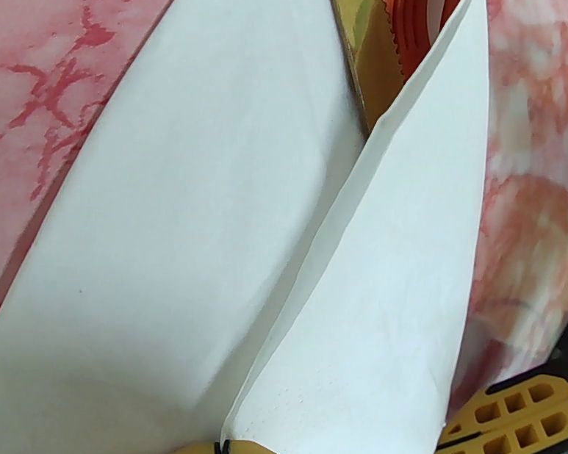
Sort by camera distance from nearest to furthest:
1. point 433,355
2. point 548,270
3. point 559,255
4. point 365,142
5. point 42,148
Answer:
point 42,148 < point 365,142 < point 433,355 < point 548,270 < point 559,255

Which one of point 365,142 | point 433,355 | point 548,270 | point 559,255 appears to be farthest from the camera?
point 559,255

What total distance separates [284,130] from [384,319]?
49 millimetres

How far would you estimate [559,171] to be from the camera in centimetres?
25.7

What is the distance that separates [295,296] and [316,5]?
0.057 m

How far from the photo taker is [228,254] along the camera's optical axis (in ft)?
0.282

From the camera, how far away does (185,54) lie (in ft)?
0.237

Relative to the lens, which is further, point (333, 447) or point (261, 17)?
point (333, 447)

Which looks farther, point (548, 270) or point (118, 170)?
point (548, 270)

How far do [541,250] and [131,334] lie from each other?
0.796ft

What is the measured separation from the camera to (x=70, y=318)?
6.7cm

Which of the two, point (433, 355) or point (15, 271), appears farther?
point (433, 355)

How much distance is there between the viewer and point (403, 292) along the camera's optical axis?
4.40 inches

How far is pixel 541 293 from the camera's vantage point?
0.272m

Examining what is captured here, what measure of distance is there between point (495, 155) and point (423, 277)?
80mm

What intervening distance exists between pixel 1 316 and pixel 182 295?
0.099 ft

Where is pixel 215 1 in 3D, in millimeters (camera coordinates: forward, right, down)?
(74, -10, -36)

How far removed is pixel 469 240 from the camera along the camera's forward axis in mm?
122

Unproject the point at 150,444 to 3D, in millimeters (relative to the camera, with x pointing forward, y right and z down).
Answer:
(80, -23, 39)

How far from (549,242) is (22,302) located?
11.10 inches

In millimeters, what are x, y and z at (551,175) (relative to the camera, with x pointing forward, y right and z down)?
(241, 149, -27)

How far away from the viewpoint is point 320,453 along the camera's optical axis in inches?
4.24

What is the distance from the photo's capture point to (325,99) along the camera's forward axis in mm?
97
